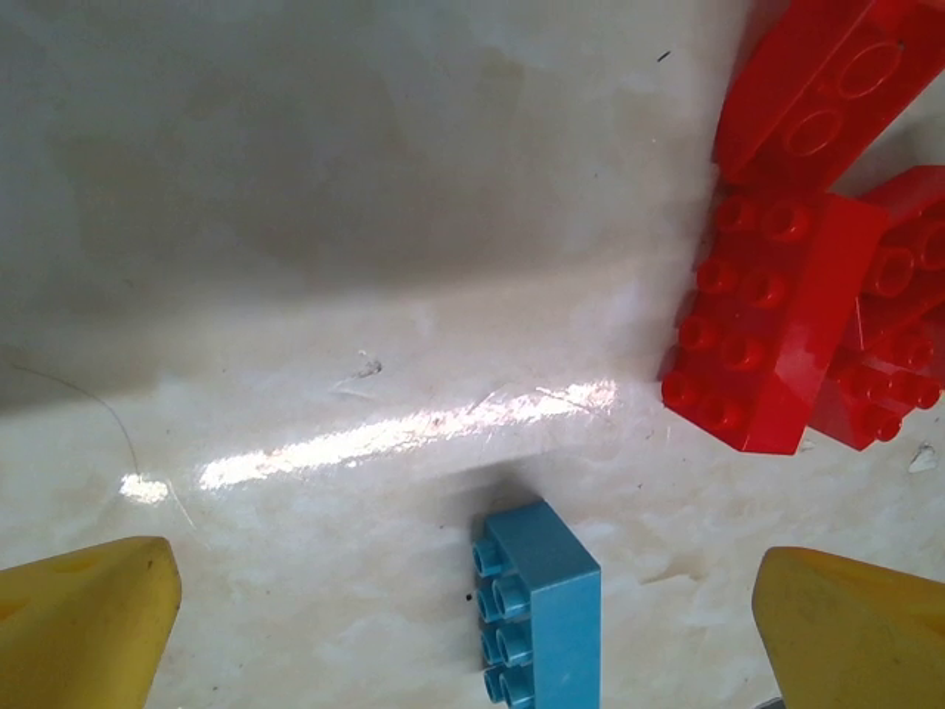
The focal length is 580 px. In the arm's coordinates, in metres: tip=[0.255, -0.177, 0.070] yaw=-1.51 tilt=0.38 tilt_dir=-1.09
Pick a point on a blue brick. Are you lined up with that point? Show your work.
Blue brick: at (539, 609)
Going straight down, the gripper lands at: (387, 431)
Error right in the picture ≈ 0.029 m
Error up in the picture ≈ -0.038 m
Picture right, in the arm's axes = (cos(yaw), sin(yaw)) = (cos(-1.51), sin(-1.51)) = (0.061, -0.998)
Picture up, in the arm's axes = (-sin(yaw), cos(yaw)) = (0.998, 0.061)
Move = error right × picture right + error up × picture up = 0.029 × (0.061, -0.998) + (-0.038) × (0.998, 0.061) = (-0.036, -0.031) m
Goal = tip + move = (0.255, -0.177) + (-0.036, -0.031) = (0.219, -0.208) m
Distance to move = √((-0.036)² + (-0.031)²) = 0.048 m
Lined up (within 0.02 m)? 0.048 ≥ 0.02, so no
